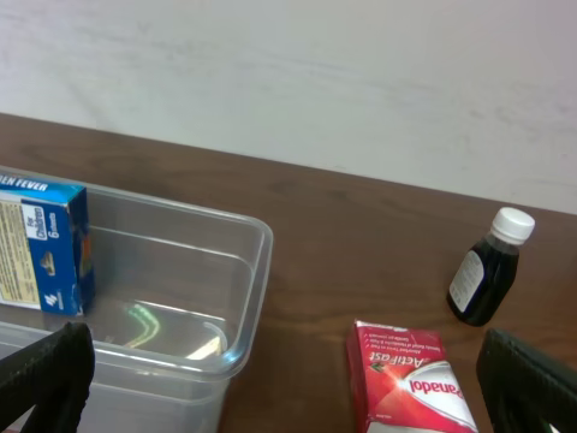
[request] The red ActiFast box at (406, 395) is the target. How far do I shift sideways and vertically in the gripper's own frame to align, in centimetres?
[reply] 7.7cm to the right, then 13.6cm down.
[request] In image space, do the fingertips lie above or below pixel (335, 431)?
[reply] Above.
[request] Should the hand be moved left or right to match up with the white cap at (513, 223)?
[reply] Right.
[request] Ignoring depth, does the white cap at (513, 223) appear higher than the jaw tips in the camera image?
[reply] Yes.
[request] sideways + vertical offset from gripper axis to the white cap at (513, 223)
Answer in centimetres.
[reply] 19.1cm to the right, then 7.1cm down.
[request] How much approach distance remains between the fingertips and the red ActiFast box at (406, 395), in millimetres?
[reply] 106mm.
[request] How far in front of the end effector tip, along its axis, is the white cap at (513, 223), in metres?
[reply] 0.224m.
